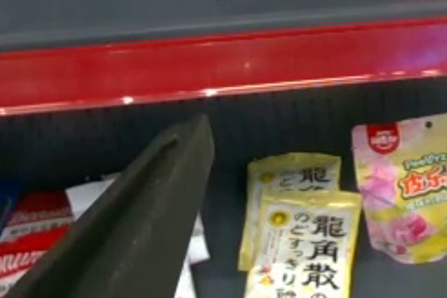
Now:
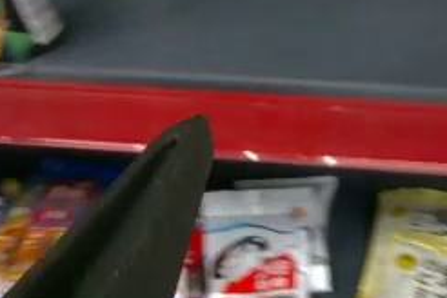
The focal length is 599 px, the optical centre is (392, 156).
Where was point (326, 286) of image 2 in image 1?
[203, 254]
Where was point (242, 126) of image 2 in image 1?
[66, 76]
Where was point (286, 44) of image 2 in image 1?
[99, 2]
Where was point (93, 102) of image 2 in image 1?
out of view
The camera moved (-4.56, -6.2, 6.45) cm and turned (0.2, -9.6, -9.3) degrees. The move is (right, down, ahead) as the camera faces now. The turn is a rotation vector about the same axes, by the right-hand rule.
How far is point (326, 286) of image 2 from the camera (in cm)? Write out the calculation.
Match in image 1: (203, 254)
Lens distortion: small
With the camera's turn undone = (203, 254) rotated by (-0.2, 9.6, 9.3) degrees = (295, 230)
Parallax in y = 230 - 286 = -56 px
Pixels from centre = 230 - 156 = 74 px
Depth = (focal length × move down - pixels from centre × move ahead) / parallax = (599 × (-6.2) - 74 × 6.45) / (-56) = (-3713.8 - 477.3) / (-56) = -4191.1 / (-56) = 74.8 cm
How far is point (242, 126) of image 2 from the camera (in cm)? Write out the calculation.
Match in image 1: (66, 76)
Lens distortion: small
With the camera's turn undone = (66, 76) rotated by (-0.2, 9.6, 9.3) degrees = (201, 43)
Parallax in y = 43 - 126 = -83 px
Pixels from centre = 43 - 156 = -113 px
Depth = (focal length × move down - pixels from centre × move ahead) / parallax = (599 × (-6.2) - (-113) × 6.45) / (-83) = (-3713.8 - (-728.85)) / (-83) = -2984.95 / (-83) = 36.0 cm
